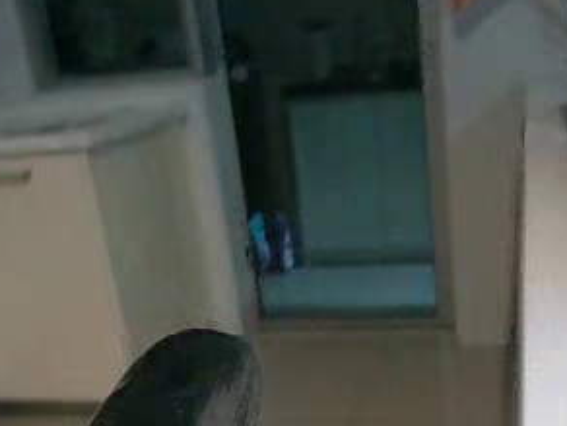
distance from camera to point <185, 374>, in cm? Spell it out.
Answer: eight centimetres
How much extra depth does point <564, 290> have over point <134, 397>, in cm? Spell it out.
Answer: forty-five centimetres
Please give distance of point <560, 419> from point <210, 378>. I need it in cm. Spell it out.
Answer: thirty-two centimetres
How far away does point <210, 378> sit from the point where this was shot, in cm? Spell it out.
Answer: eight centimetres
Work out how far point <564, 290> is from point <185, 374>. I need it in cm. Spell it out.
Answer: forty-nine centimetres
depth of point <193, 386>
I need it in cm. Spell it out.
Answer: eight centimetres
